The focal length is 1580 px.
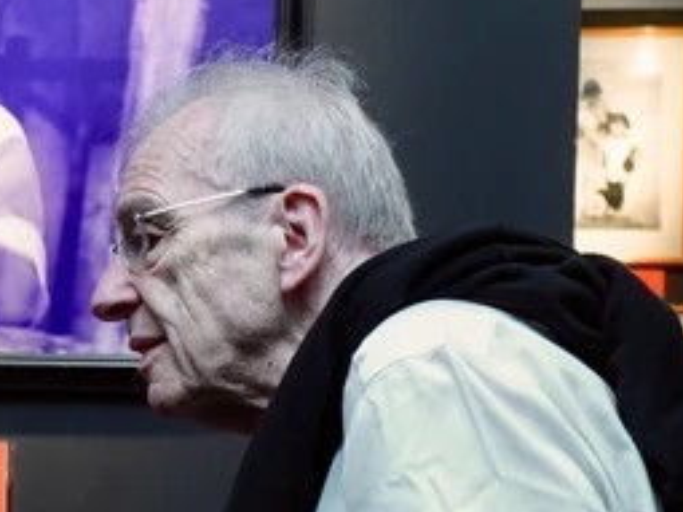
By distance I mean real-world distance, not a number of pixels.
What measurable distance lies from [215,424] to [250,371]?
14 centimetres

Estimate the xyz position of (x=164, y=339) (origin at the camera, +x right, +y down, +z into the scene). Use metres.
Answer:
(-0.18, 0.08, 1.60)

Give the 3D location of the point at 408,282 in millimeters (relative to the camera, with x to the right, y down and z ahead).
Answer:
(51, 21, 1257)

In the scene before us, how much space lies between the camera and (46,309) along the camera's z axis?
2602mm

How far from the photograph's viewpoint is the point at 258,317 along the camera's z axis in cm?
153

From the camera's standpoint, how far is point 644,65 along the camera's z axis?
6.43 m

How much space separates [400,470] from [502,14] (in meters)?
1.70

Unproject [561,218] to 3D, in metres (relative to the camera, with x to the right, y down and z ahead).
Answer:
(0.35, -0.06, 2.67)

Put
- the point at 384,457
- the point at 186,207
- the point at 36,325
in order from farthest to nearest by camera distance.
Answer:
the point at 36,325
the point at 186,207
the point at 384,457

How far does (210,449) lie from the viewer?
2668mm

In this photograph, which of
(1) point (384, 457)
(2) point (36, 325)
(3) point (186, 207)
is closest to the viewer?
(1) point (384, 457)

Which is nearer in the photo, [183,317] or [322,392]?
[322,392]

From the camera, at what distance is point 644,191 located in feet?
21.1

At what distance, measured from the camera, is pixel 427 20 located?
270cm

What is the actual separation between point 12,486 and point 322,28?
37.0 inches

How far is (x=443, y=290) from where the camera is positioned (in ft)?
4.09

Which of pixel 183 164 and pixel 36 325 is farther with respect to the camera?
pixel 36 325

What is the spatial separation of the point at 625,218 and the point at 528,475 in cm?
542

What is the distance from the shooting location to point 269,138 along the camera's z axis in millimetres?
1545

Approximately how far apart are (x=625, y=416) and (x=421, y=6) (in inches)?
63.5

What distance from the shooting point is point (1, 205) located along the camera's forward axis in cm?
260

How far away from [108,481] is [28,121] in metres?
0.62

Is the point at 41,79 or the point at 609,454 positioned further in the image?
the point at 41,79
